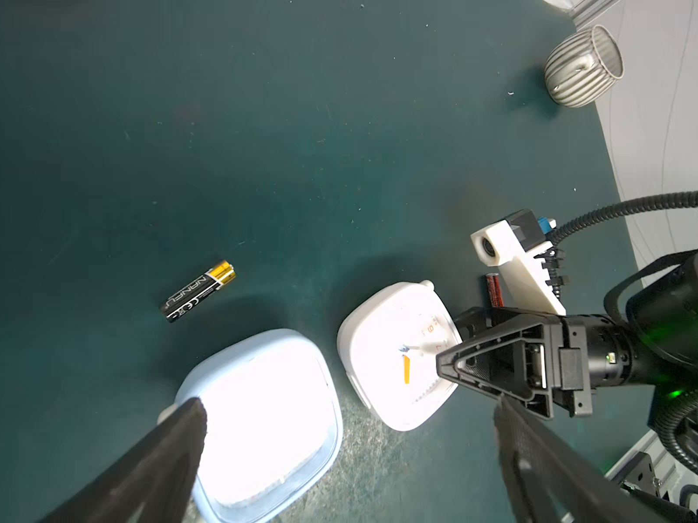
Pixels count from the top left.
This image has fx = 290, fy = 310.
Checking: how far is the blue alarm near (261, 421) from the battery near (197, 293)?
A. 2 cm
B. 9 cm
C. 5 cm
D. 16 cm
B. 9 cm
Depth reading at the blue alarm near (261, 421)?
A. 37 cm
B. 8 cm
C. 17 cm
C. 17 cm
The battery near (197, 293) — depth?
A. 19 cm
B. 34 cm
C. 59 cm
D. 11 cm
A. 19 cm
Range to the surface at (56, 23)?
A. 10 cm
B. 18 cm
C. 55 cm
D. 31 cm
B. 18 cm
